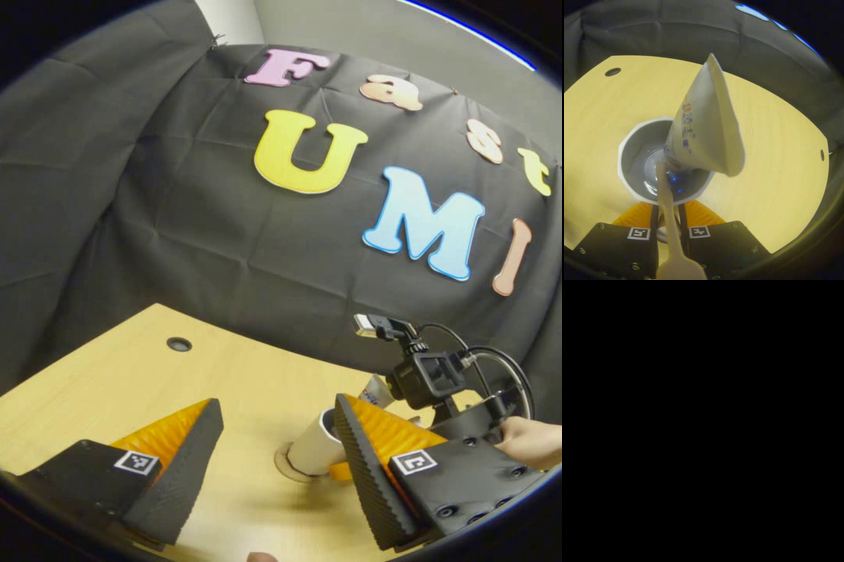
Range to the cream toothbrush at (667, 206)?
It's 7.4 cm away.

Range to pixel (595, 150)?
It's 16.4 cm away.

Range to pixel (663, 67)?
It's 29.7 cm away.

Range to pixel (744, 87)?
It's 32.3 cm away.

